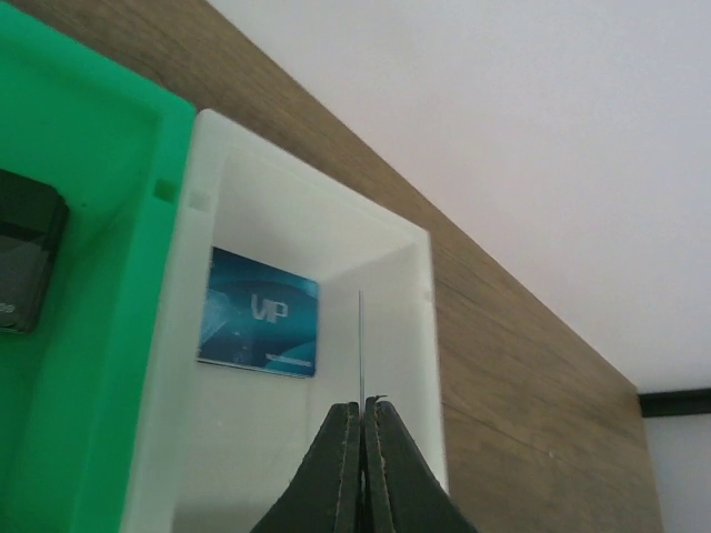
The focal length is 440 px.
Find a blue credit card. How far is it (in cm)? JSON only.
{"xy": [260, 317], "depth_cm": 21.6}
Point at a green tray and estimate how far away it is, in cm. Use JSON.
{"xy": [87, 128], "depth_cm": 13.3}
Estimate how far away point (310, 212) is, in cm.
18.5
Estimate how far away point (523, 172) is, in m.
0.348
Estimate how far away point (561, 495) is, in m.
0.398
